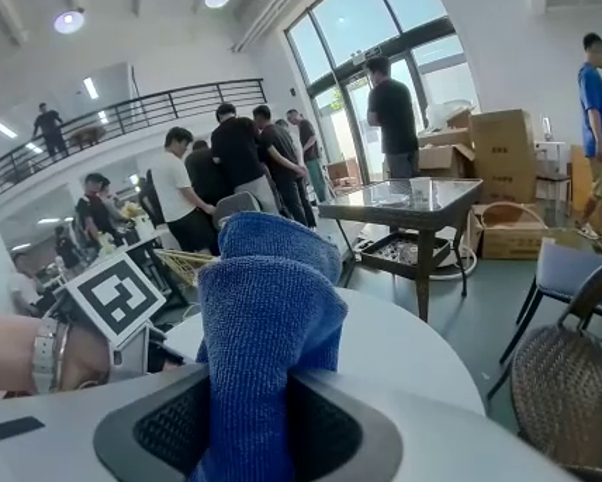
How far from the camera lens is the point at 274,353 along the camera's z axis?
0.075 metres

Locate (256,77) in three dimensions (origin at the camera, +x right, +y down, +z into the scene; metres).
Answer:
(-1.003, -4.539, 5.046)

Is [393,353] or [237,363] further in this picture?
[393,353]

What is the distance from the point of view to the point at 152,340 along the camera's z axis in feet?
0.518

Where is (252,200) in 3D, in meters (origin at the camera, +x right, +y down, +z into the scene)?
(-0.414, -0.361, 1.806)

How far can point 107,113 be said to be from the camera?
309.3cm

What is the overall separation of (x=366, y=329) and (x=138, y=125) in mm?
5605

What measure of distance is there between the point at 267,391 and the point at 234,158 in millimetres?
2174

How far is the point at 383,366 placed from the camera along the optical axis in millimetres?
232

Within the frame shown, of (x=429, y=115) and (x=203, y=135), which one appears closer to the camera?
(x=429, y=115)

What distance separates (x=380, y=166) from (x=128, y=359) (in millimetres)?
5083

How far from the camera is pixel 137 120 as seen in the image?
3.515m

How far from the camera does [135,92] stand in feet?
11.053

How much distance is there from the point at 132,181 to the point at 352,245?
15.654 ft

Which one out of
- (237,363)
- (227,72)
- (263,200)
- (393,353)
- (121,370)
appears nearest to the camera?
(237,363)

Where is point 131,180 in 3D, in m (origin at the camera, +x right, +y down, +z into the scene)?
(-3.690, -1.457, 3.708)

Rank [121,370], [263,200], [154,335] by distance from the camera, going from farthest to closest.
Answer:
[263,200]
[154,335]
[121,370]

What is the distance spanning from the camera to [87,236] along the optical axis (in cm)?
147.2

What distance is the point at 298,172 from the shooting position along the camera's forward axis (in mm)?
2332

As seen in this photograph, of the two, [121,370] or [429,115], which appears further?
[429,115]

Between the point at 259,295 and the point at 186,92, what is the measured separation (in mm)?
5920

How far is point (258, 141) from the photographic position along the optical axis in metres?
2.077

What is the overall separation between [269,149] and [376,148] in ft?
10.363
